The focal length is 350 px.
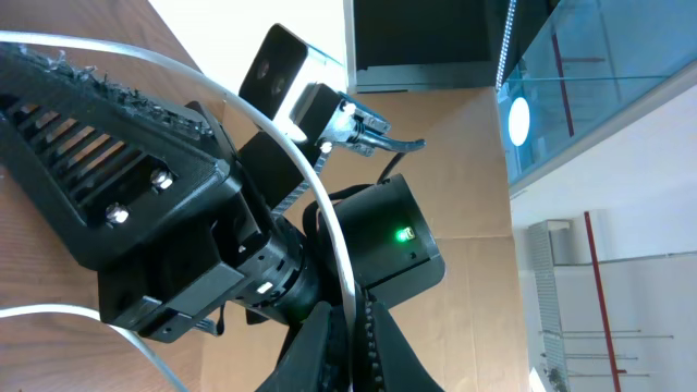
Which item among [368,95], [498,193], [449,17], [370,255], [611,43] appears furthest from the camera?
[611,43]

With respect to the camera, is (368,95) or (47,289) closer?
(47,289)

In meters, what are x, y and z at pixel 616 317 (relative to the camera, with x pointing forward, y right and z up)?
(2.815, 2.138, -0.970)

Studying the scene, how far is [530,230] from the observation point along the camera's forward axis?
343.7 cm

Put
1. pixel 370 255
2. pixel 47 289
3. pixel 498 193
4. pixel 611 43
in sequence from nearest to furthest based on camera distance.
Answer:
pixel 370 255 < pixel 47 289 < pixel 498 193 < pixel 611 43

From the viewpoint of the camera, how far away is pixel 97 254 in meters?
0.133

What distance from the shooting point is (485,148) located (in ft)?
3.077

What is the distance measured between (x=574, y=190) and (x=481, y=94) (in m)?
1.493

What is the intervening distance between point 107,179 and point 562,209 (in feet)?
9.975

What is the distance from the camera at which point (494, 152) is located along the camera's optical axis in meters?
0.933

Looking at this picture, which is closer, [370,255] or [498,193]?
[370,255]

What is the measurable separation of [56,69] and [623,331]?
367.7 centimetres

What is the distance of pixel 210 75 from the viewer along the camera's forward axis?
897 mm

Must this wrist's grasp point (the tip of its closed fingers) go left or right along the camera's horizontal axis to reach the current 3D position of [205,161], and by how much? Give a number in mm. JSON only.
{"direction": "left", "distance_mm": 54}

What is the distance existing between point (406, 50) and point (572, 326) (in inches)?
117.62

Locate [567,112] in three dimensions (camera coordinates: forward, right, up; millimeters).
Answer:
(2949, 1821, 707)

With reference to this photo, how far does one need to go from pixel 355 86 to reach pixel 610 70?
2.415 metres

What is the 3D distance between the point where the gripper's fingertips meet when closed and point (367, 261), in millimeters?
104

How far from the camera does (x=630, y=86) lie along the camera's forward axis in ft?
3.887

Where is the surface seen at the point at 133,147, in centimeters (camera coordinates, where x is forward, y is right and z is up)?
(12.1, -7.5, 1.7)

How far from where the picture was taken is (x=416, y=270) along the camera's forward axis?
0.204 metres

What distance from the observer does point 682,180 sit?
1.846 m

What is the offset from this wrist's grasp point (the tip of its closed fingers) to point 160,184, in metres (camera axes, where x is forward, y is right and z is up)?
(0.032, -0.068, 0.038)

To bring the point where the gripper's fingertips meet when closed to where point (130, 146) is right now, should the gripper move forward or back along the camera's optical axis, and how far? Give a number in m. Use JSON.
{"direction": "forward", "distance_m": 0.025}

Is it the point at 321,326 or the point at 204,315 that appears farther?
the point at 204,315

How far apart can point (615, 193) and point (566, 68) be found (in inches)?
53.41

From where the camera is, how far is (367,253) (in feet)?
0.650
